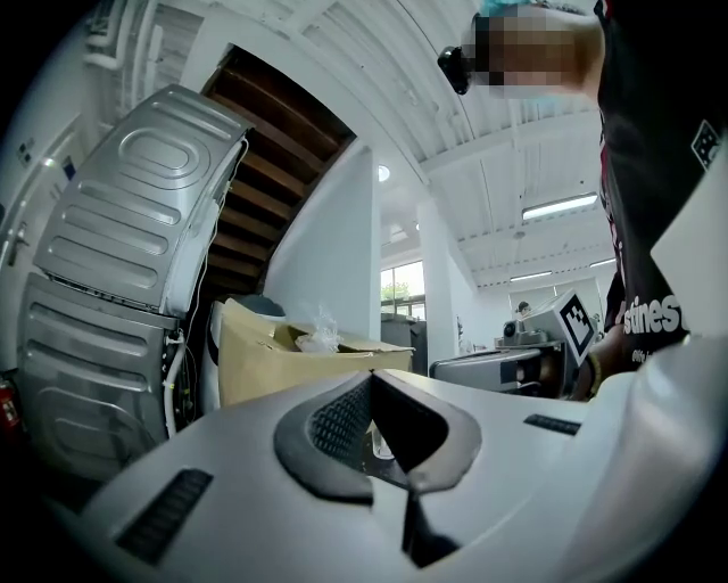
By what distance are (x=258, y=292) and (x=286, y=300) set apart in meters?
0.779

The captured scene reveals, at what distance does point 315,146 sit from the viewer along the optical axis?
123.8 centimetres

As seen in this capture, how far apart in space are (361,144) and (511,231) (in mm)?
2774

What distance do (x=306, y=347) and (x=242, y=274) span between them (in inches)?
71.80

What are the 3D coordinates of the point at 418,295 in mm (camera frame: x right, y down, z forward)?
(1071, 139, 3464)

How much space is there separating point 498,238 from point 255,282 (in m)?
3.832

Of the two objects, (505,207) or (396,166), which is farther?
(505,207)

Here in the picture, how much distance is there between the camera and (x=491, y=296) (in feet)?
14.693

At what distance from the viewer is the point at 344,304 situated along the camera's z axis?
1.021m

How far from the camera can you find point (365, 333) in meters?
0.868

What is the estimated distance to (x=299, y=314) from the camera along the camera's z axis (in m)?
1.316

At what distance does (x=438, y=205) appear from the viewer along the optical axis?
1.813 meters

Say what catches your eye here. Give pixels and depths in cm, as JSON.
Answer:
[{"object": "cardboard box", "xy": [267, 355], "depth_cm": 29.1}]

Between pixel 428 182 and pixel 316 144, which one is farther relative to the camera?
pixel 428 182

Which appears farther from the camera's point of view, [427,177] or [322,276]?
[427,177]

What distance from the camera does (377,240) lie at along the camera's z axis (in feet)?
3.458

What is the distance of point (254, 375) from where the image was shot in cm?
28.9

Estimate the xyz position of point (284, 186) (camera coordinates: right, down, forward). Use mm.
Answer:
(-730, -925, 1334)
